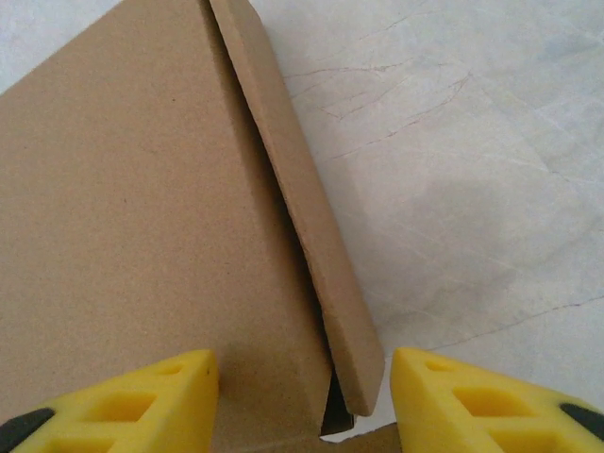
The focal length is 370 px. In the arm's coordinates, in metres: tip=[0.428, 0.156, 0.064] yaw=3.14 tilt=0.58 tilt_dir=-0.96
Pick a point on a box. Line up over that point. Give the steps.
Box: at (168, 226)
Where the gripper would land: (303, 367)
Error right in the picture ≈ -0.039 m
Error up in the picture ≈ 0.036 m
Picture right, in the arm's axes = (cos(yaw), sin(yaw)) = (cos(3.14), sin(3.14)) = (-1.000, 0.002)
Picture up, in the arm's axes = (-sin(yaw), cos(yaw)) = (-0.002, -1.000)
Move = error right × picture right + error up × picture up = -0.039 × (-1.000, 0.002) + 0.036 × (-0.002, -1.000) = (0.039, -0.036) m
New position = tip + move = (0.428, 0.156) + (0.039, -0.036) = (0.467, 0.120) m
Distance to move = √(0.039² + (-0.036)²) = 0.053 m
Lined up already (within 0.02 m)? 0.053 ≥ 0.02, so no
